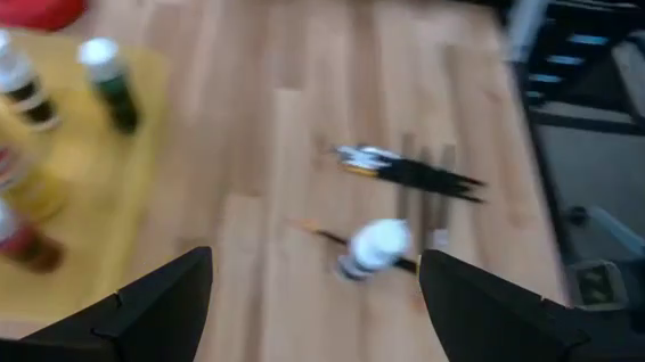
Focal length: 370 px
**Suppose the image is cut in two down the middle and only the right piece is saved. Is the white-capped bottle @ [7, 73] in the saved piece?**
No.

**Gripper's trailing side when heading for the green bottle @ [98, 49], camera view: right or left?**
Right.

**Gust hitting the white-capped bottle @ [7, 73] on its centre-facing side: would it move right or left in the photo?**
Left.

